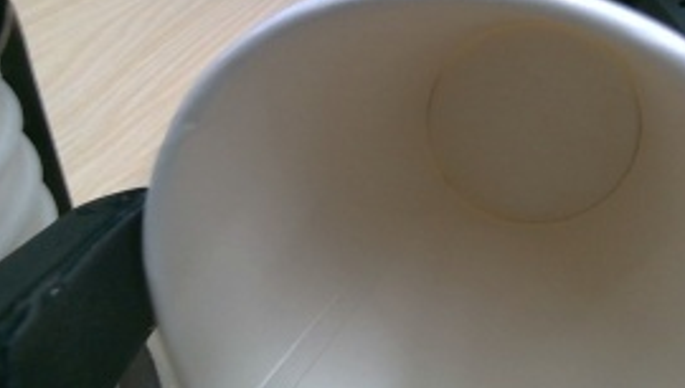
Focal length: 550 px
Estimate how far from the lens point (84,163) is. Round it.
27 centimeters

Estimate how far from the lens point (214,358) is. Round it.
8 centimeters

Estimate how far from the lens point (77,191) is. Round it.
26 centimeters

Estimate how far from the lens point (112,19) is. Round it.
41 centimeters

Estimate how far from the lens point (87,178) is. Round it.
26 centimeters

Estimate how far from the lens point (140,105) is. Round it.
32 centimeters

